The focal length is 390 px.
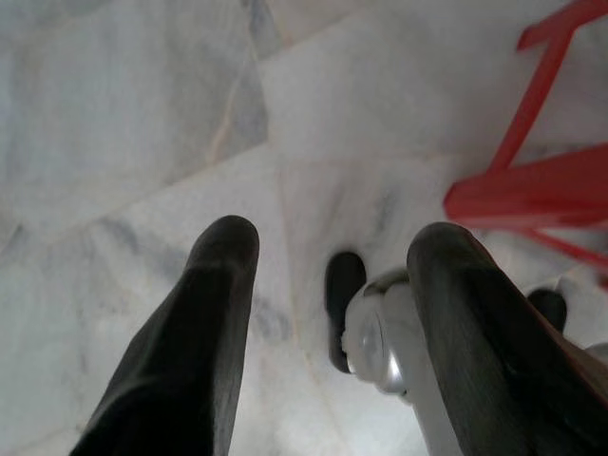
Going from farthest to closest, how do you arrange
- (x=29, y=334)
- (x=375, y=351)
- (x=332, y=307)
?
(x=29, y=334) → (x=332, y=307) → (x=375, y=351)

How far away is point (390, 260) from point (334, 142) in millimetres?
219

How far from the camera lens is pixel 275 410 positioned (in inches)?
26.40

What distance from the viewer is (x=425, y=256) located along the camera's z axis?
95 mm

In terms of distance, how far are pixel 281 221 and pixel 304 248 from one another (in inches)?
2.33

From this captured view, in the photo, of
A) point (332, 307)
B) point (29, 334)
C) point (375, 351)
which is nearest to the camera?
point (375, 351)

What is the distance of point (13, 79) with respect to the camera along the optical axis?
67.5 centimetres

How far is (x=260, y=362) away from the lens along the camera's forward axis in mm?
667

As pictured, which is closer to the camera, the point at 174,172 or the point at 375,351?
the point at 375,351

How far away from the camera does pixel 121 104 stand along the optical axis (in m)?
0.665

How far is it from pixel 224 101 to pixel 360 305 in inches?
17.91

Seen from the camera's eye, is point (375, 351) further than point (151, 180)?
No

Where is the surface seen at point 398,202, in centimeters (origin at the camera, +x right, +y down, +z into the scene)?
(15.4, -4.0, 64.3)

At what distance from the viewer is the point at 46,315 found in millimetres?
693

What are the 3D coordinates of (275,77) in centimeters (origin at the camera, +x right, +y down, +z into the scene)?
(-5.0, -25.0, 64.4)

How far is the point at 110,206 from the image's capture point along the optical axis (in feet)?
2.210

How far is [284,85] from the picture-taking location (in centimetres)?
64.4

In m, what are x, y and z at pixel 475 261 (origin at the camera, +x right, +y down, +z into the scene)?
(0.035, 0.007, 0.080)

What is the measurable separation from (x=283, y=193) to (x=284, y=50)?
237 mm

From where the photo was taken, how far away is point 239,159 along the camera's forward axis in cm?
65.4

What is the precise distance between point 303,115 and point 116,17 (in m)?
0.366

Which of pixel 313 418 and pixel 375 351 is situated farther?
pixel 313 418

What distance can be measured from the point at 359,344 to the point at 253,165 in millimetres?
396
